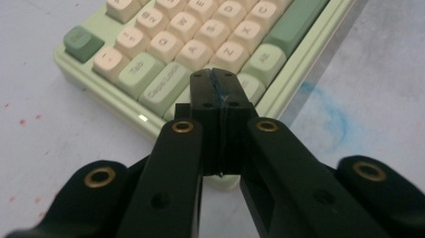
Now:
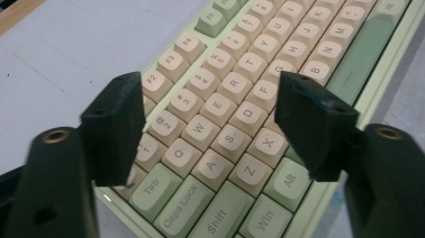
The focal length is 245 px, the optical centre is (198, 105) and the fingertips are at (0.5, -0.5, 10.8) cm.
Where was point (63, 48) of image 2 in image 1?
out of view
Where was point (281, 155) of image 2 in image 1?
[258, 42]
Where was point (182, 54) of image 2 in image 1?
out of view
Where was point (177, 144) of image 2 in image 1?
[159, 36]
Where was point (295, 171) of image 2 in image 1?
[269, 50]
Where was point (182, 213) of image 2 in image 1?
[165, 87]
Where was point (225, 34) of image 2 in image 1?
out of view
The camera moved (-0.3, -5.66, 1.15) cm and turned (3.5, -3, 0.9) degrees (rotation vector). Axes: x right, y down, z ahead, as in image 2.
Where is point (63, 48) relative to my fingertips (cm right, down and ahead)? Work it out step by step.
In image 1: out of view, so can't triangulate
Depth ≈ 26.1 cm
Right of the camera = (x − centre x) × depth / focal length = (63 − 198) × 26.1 / 245 = -14.4 cm
Down from the camera = (y − centre y) × depth / focal length = (48 − 105) × 26.1 / 245 = -6.1 cm
Offset = (right, down, depth) − fingertips = (-14.4, -6.1, 26.1) − (0.5, -0.5, 10.8) = (-14.9, -5.6, 15.3) cm
Between the fingers? no
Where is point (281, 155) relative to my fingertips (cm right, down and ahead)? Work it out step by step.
In image 1: (258, 42)
Lens distortion: small
Corrected for the turn = (258, 42) rotated by (-3.5, 3, -0.9) degrees = (270, 56)
Parallax in y = 56 − 155 = -99 px
Pixels from centre = 56 − 105 = -49 px
Depth = (focal length × move down − pixels from centre × move ahead) / parallax = (245 × (-5.66) − (-49) × 1.15) / (-99) = (-1386.7 − (-56.35)) / (-99) = -1330.35 / (-99) = 13.4 cm
Right of the camera = (x − centre x) × depth / focal length = (281 − 198) × 13.4 / 245 = 4.5 cm
Down from the camera = (y − centre y) × depth / focal length = (155 − 105) × 13.4 / 245 = 2.7 cm
Offset = (right, down, depth) − fingertips = (4.5, 2.7, 13.4) − (0.5, -0.5, 10.8) = (4.0, 3.2, 2.6) cm
Between the fingers? no
